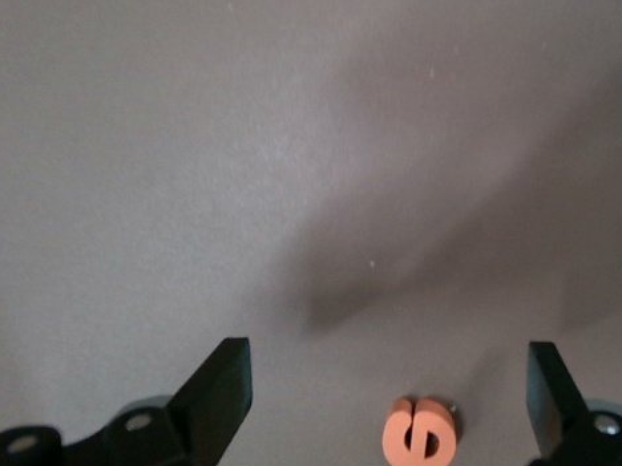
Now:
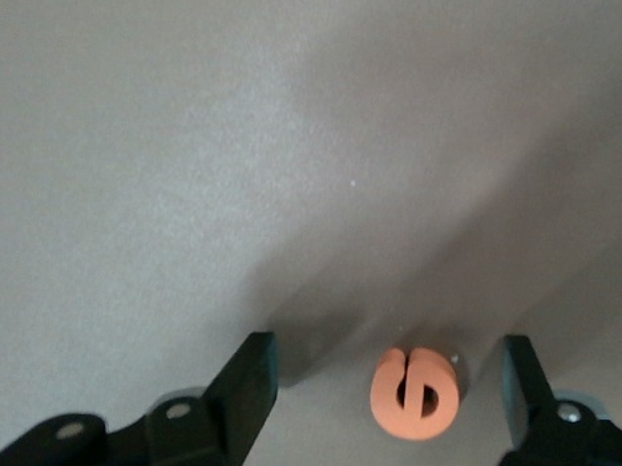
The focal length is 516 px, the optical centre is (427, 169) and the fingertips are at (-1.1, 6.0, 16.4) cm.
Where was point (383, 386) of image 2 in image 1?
[393, 432]
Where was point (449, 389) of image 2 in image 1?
[448, 434]
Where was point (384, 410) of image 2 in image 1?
[394, 452]
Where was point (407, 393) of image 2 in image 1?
[413, 438]
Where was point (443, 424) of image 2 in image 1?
[443, 463]
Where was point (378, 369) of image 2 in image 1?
[389, 418]
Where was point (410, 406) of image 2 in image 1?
[415, 449]
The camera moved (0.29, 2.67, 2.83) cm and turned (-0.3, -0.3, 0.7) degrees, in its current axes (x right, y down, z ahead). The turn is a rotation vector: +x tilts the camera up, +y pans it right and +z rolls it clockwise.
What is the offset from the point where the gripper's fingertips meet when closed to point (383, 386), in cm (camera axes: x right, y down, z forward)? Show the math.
Same point in image 1: (393, 432)
Lens distortion: small
Corrected for the turn = (393, 432) rotated by (0.3, 0.3, -0.7) degrees = (399, 429)
Shift in y = 429 − 386 = 43 px
Pixels from centre = 429 − 169 = 260 px
Depth = (focal length × move down − pixels from centre × move ahead) ÷ shift = (516 × 2.67 − 260 × 2.83) ÷ 43 = (1377.72 − 735.8) ÷ 43 = 641.92 ÷ 43 = 14.9 cm
Right of the camera = (x − centre x) × depth ÷ focal length = (383 − 427) × 14.9 ÷ 516 = -1.3 cm
Down from the camera = (y − centre y) × depth ÷ focal length = (386 − 169) × 14.9 ÷ 516 = 6.3 cm
From the fingertips = (right, down, depth) − fingertips = (-1.3, 6.3, 14.9) − (-1.1, 6.0, 16.4) = (-0.2, 0.3, -1.5) cm
Would closing now pinch that exact spot? yes
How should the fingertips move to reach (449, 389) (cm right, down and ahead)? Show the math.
Same point in image 1: (448, 434)
Lens distortion: small
Corrected for the turn = (448, 434) rotated by (0.3, 0.3, -0.7) degrees = (454, 430)
Shift in y = 430 − 389 = 41 px
Pixels from centre = 430 − 169 = 261 px
Depth = (focal length × move down − pixels from centre × move ahead) ÷ shift = (516 × 2.67 − 261 × 2.83) ÷ 41 = (1377.72 − 738.63) ÷ 41 = 639.09 ÷ 41 = 15.6 cm
Right of the camera = (x − centre x) × depth ÷ focal length = (449 − 427) × 15.6 ÷ 516 = 0.7 cm
Down from the camera = (y − centre y) × depth ÷ focal length = (389 − 169) × 15.6 ÷ 516 = 6.7 cm
From the fingertips = (right, down, depth) − fingertips = (0.7, 6.7, 15.6) − (-1.1, 6.0, 16.4) = (1.8, 0.7, -0.8) cm
Would closing now pinch that exact spot? yes
